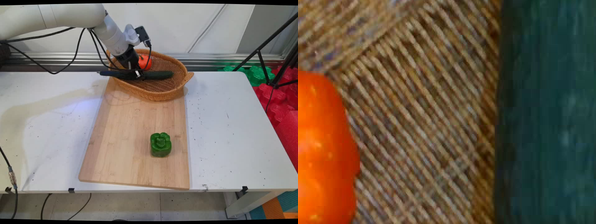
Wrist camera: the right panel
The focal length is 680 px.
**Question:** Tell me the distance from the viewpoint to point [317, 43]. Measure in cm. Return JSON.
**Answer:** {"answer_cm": 27.2}

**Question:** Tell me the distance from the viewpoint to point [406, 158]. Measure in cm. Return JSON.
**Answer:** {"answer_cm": 26.3}

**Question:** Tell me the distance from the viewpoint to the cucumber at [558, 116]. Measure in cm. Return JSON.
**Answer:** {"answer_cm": 17.1}

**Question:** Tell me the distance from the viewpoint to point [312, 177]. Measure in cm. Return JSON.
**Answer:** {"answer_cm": 21.9}

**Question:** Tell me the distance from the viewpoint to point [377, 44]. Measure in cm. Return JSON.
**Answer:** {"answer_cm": 27.5}

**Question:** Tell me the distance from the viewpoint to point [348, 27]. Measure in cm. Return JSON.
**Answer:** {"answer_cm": 27.3}

